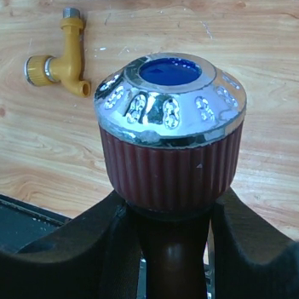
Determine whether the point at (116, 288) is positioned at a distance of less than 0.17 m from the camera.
Yes
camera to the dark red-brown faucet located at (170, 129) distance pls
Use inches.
I'd say 3.3 in.
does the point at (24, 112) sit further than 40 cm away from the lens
Yes
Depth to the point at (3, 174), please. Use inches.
I'd say 21.6 in.
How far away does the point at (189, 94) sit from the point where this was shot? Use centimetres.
It's about 8.7 cm away.
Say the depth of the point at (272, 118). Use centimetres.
33.1 cm, roughly.
